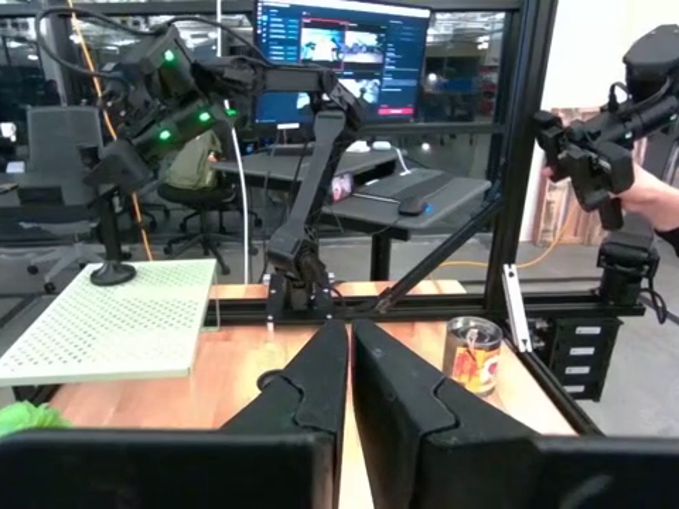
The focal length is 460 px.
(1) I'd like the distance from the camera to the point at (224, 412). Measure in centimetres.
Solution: About 61.0 centimetres
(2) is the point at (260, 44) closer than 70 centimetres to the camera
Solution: No
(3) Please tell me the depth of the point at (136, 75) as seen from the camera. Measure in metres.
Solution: About 0.538 metres
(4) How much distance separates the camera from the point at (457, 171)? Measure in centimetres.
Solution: About 371.1 centimetres
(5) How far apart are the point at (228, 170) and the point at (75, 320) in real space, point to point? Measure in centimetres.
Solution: About 99.4 centimetres
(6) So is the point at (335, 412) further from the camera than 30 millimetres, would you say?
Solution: Yes
